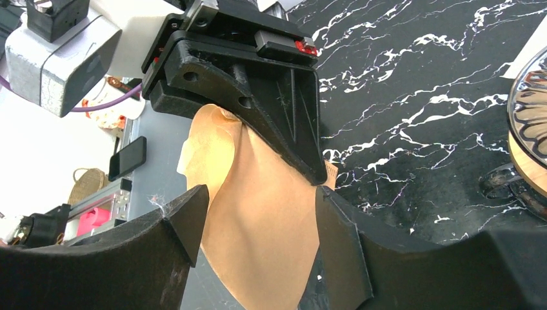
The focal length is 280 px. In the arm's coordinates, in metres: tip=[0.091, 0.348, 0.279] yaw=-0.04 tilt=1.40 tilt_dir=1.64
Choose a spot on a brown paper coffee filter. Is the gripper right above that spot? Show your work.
Brown paper coffee filter: pixel (260, 239)
Going straight down, the gripper lands at: (294, 209)
Offset right in the picture ≈ -0.015 m
Offset up in the picture ≈ -0.019 m
Picture right, in the arm's axes = (cos(yaw), sin(yaw)) = (cos(-0.04), sin(-0.04)) = (0.999, -0.040)
Picture up, in the arm's axes = (-sin(yaw), cos(yaw)) = (0.040, 0.999)
Move = offset right × picture right + offset up × picture up = -0.015 × (0.999, -0.040) + (-0.019) × (0.040, 0.999) = (-0.016, -0.018) m
Target = tip + move = (0.091, 0.348) + (-0.016, -0.018) = (0.075, 0.330) m
Length of the move = √((-0.016)² + (-0.018)²) = 0.024 m
Lined up (within 0.02 m)? 0.024 ≥ 0.02, so no
